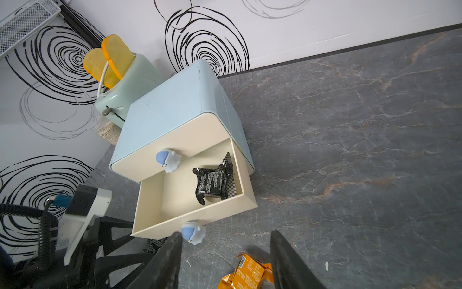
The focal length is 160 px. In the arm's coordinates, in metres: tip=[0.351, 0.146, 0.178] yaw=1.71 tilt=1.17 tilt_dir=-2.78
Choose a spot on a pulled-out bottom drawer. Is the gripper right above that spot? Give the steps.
Pulled-out bottom drawer: pixel (169, 206)
Going straight down, the gripper lands at: (286, 259)
Gap right in the image: about -0.166 m
Gap up in the image: about 0.070 m
Image right, in the arm's axes = (cos(yaw), sin(yaw)) = (cos(1.71), sin(1.71)) = (-0.139, 0.990)
Image up, in the arm's axes = (-sin(yaw), cos(yaw)) = (-0.990, -0.139)
Move = gap right * image right + gap up * image up = -0.166 * (-0.139, 0.990) + 0.070 * (-0.990, -0.139) = (-0.046, -0.174) m
Target = tip + move = (0.351, 0.146) + (-0.046, -0.174) = (0.305, -0.028) m
Length of the move = sqrt((-0.046)^2 + (-0.174)^2) = 0.180 m
Lined up (within 0.02 m)? 0.180 >= 0.02, so no
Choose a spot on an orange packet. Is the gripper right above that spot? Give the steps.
Orange packet: pixel (247, 277)
Going straight down, the gripper lands at: (286, 259)
Gap right in the image: about -0.049 m
Gap up in the image: about -0.018 m
Image right, in the arm's axes = (cos(yaw), sin(yaw)) = (cos(1.71), sin(1.71)) = (-0.139, 0.990)
Image up, in the arm's axes = (-sin(yaw), cos(yaw)) = (-0.990, -0.139)
Move = gap right * image right + gap up * image up = -0.049 * (-0.139, 0.990) + (-0.018) * (-0.990, -0.139) = (0.025, -0.046) m
Target = tip + move = (0.351, 0.146) + (0.025, -0.046) = (0.376, 0.100) m
Length of the move = sqrt(0.025^2 + (-0.046)^2) = 0.052 m
Lined up (within 0.02 m)? 0.052 >= 0.02, so no
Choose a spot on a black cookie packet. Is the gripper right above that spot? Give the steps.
Black cookie packet: pixel (214, 180)
Going straight down, the gripper lands at: (286, 259)
Gap right in the image: about -0.070 m
Gap up in the image: about 0.087 m
Image right, in the arm's axes = (cos(yaw), sin(yaw)) = (cos(1.71), sin(1.71)) = (-0.139, 0.990)
Image up, in the arm's axes = (-sin(yaw), cos(yaw)) = (-0.990, -0.139)
Move = gap right * image right + gap up * image up = -0.070 * (-0.139, 0.990) + 0.087 * (-0.990, -0.139) = (-0.076, -0.081) m
Target = tip + move = (0.351, 0.146) + (-0.076, -0.081) = (0.275, 0.065) m
Length of the move = sqrt((-0.076)^2 + (-0.081)^2) = 0.111 m
Lined up (within 0.02 m)? 0.111 >= 0.02, so no
